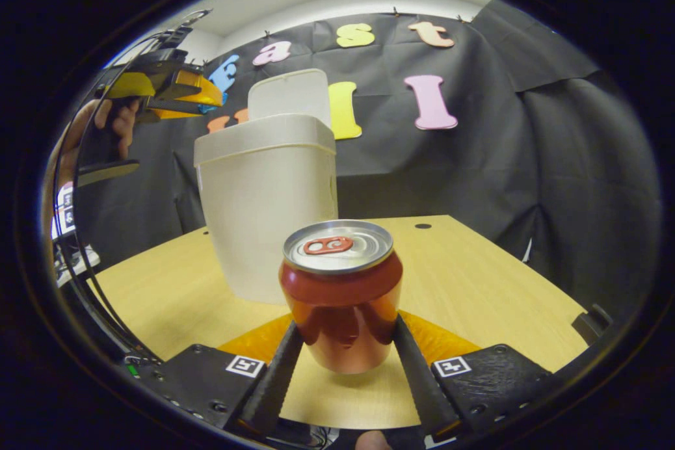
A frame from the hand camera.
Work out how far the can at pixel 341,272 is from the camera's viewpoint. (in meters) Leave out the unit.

0.079

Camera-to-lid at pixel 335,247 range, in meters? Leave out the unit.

0.092

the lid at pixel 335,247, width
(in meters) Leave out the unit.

0.051

